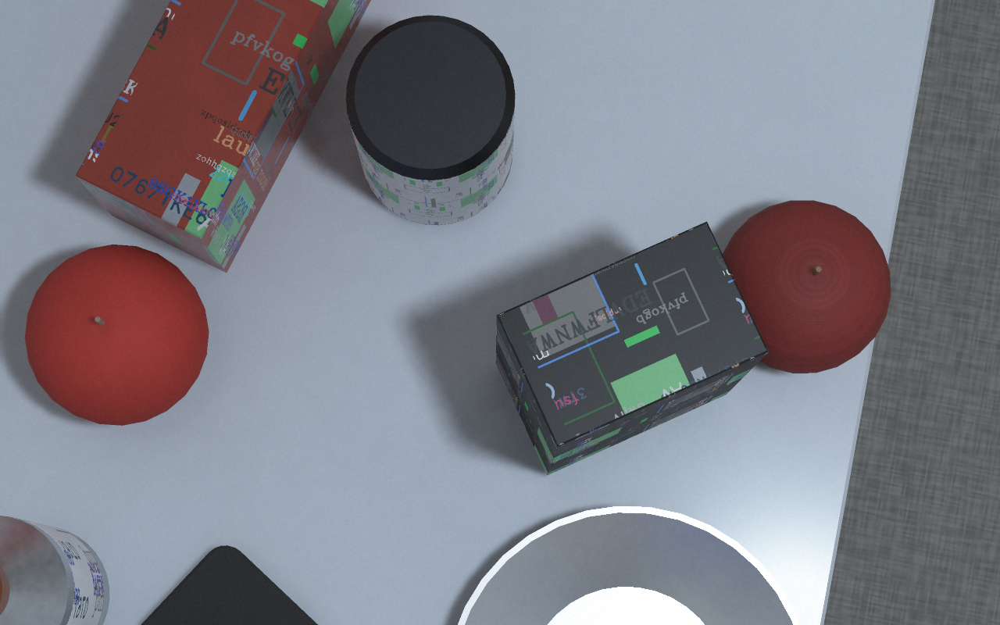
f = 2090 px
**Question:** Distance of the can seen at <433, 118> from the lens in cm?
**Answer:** 90.5

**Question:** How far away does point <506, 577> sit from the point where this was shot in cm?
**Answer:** 96.4

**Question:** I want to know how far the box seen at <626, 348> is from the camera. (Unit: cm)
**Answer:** 84.4

